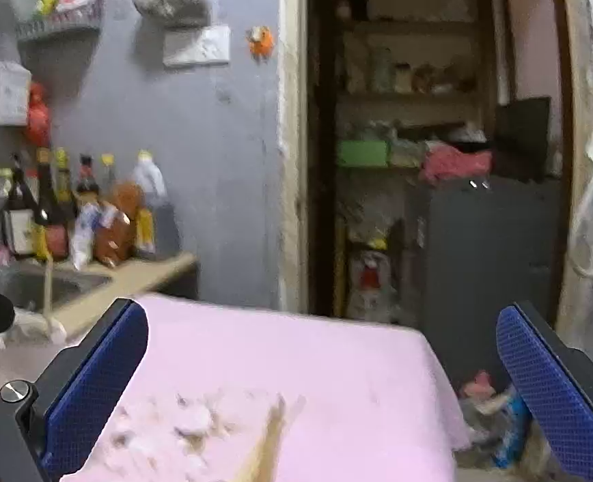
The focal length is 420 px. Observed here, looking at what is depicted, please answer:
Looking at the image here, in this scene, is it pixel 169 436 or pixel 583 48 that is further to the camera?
pixel 583 48

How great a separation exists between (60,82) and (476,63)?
191.5 cm

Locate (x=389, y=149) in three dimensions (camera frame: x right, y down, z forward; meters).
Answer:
(0.462, -0.453, 2.025)

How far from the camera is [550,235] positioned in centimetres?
118.5

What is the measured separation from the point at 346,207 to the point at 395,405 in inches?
72.07

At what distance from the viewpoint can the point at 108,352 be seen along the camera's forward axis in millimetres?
93

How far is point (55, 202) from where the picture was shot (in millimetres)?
875

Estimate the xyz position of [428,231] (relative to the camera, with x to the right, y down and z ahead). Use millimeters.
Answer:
(408, -25, 1266)

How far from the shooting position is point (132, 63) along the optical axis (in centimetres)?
93.9

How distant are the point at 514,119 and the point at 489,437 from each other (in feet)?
3.79

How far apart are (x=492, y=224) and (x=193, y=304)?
94.4 cm

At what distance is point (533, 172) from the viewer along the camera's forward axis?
1246mm

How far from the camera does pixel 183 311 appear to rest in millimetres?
663

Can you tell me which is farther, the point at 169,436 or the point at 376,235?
the point at 376,235

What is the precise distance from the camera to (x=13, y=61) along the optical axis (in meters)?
0.89

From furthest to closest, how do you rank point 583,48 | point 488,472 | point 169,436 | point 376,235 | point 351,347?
1. point 376,235
2. point 488,472
3. point 583,48
4. point 351,347
5. point 169,436

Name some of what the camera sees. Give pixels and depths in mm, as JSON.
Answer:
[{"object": "open wooden-trimmed doorway", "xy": [294, 67], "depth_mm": 885}]

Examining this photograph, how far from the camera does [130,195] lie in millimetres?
900
